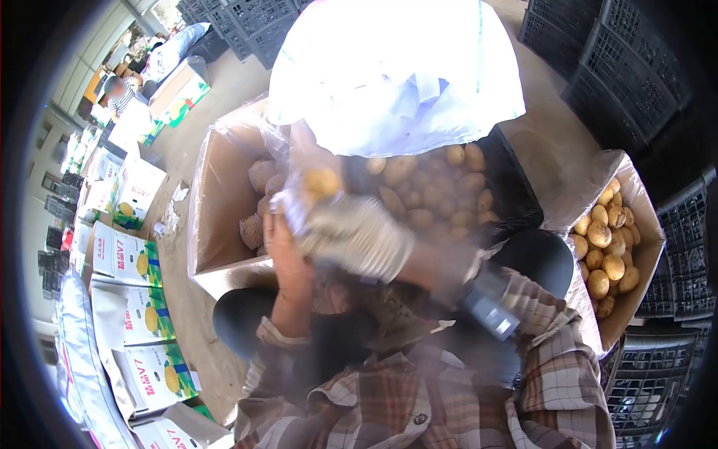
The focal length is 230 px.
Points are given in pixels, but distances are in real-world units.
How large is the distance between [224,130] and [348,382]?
2.374ft

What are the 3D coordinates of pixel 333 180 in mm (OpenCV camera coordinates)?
(-55, -82, 318)

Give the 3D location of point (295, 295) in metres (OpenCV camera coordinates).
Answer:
(-0.101, 0.077, 0.289)

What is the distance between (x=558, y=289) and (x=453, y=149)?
1.419 feet

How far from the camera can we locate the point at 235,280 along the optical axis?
0.414 m

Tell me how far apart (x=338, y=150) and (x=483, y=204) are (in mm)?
400

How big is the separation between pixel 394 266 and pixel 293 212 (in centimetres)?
12.8

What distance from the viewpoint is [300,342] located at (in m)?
0.289

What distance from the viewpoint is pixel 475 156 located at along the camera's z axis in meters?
0.539

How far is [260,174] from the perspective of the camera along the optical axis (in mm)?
680

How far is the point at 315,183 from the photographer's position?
11.70 inches

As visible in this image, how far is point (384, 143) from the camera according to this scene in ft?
1.593

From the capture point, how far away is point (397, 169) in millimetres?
568

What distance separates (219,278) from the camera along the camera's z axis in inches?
15.98

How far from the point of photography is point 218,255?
0.507 meters

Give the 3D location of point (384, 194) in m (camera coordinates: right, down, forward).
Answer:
(0.030, -0.104, 0.550)
